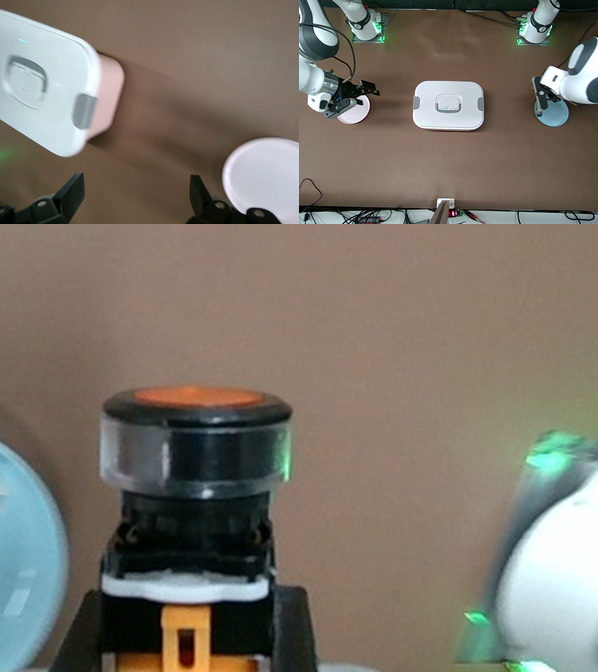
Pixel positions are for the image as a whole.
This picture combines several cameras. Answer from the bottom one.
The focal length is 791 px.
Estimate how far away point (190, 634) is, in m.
0.13
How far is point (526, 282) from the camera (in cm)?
53.6
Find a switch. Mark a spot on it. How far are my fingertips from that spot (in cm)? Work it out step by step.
Where the fingertips would meet: at (195, 634), depth: about 16.4 cm
Switch: at (190, 451), depth: about 13.5 cm
Forward = object depth - fingertip depth = 13.5 - 16.4 = -2.9 cm
Right of the fingertips: about 0.1 cm
Down from the fingertips: about -4.3 cm
Straight-line distance = sqrt(forward^2 + right^2 + down^2) = sqrt((-2.9)^2 + 0.1^2 + (-4.3)^2) = 5.2 cm
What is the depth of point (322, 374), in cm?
48.1
